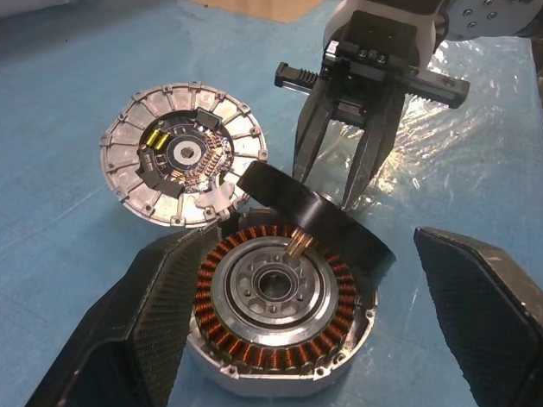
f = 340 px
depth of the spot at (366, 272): 0.141 m
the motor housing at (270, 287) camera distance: 0.161 m
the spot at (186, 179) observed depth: 0.191 m
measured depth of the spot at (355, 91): 0.193 m
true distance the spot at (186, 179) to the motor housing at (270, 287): 0.077 m
